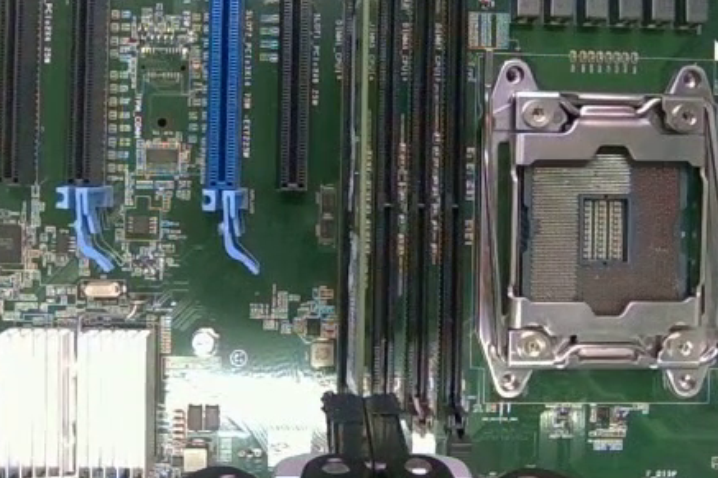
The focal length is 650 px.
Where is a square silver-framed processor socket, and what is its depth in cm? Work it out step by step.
Location: (612, 219)
Edges: (609, 366), (613, 94)
Apparent span = √((613 - 609)² + (366 - 94)²) = 272 px
Actual span ≈ 8.4 cm
Depth = focal length · actual span / apparent span = 650 · 8.4 / 272 = 20.1 cm
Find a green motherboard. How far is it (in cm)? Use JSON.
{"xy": [155, 53], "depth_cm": 19.9}
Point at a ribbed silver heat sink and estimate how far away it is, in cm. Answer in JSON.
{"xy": [69, 398], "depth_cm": 18.9}
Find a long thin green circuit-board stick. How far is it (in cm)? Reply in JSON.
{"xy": [362, 170], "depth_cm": 19.8}
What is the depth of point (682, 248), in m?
0.20
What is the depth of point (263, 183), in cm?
20.0
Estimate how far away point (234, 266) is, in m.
0.20
